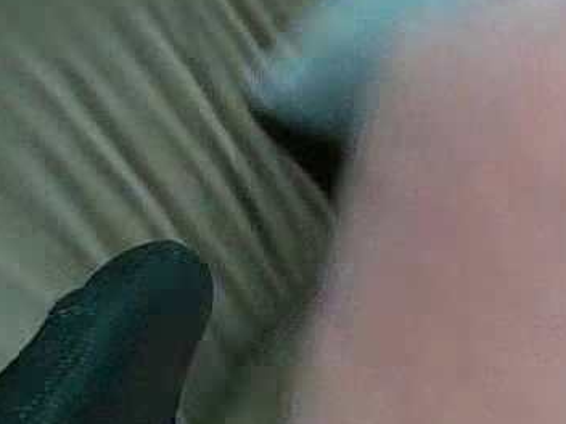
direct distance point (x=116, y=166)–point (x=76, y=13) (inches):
4.3
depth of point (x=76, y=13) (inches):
18.5
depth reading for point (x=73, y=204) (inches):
16.6
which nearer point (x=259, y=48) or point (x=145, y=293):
point (x=145, y=293)
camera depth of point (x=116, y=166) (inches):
17.8
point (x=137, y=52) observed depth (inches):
19.4
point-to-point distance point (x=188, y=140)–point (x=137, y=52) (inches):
2.8
